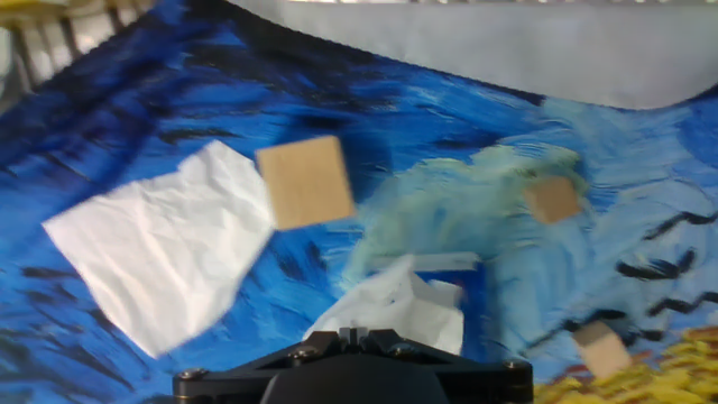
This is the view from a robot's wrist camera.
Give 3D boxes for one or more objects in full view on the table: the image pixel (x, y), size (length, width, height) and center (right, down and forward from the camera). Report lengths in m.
- wooden block: [550, 201], [0.030, 0.029, 0.028], [0.158, -0.001, 0.415] m
- wooden block: [601, 350], [0.034, 0.033, 0.028], [0.203, 0.125, 0.431] m

